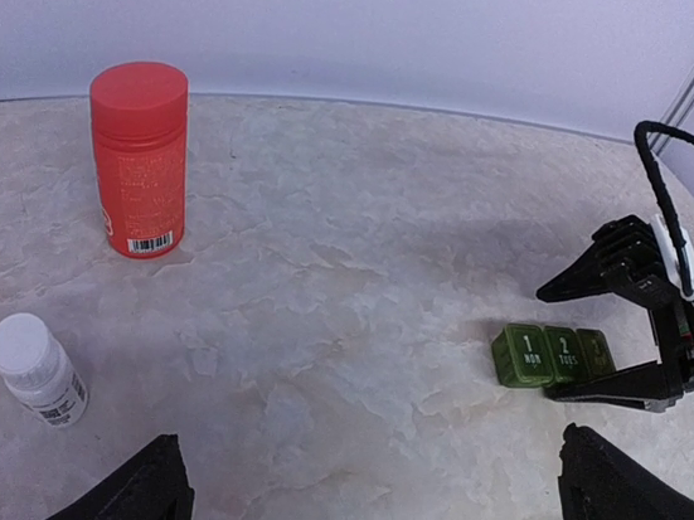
**Question:** Sweeping the thin lid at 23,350 farther from the red cap at 137,98: fingers go on which side of the thin lid, left or right, in the camera view?
**Answer:** right

**Question:** If the thin lid slid sideways at a constant speed, which way, left or right, would get it out of the photo sooner?
**Answer:** left

**Question:** Between saying the red cap at 137,98 is on the photo's right and saying it is on the photo's left, which is the mistake, the second or the first?
**Answer:** the first

